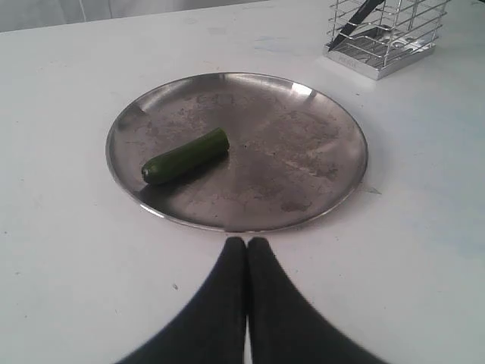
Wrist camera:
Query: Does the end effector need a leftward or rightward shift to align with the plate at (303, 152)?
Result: right
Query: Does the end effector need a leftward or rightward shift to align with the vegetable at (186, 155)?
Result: left
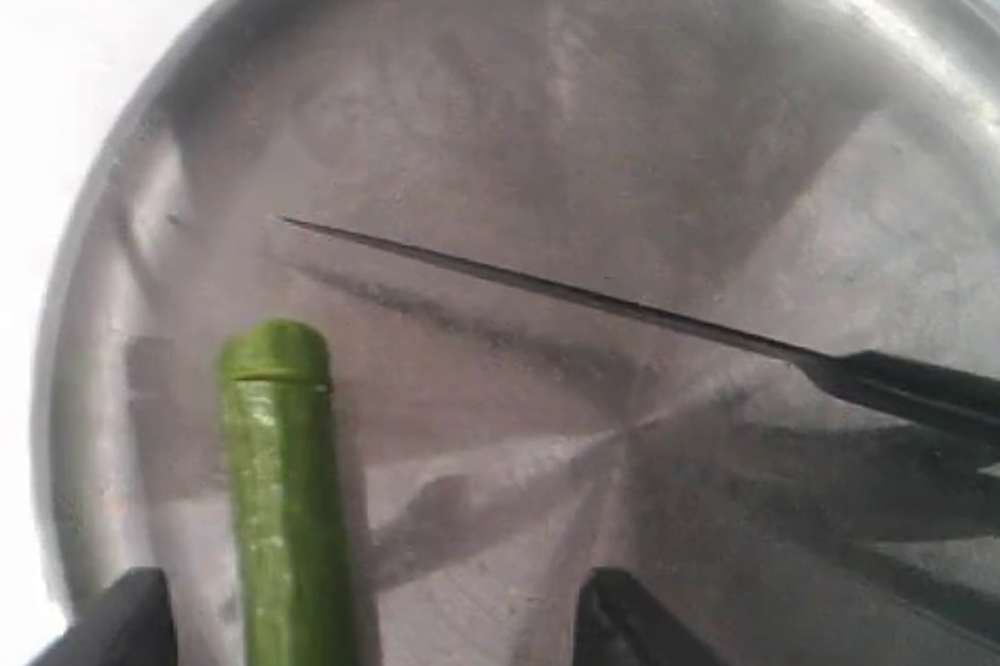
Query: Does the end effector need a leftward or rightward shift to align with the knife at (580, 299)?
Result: right
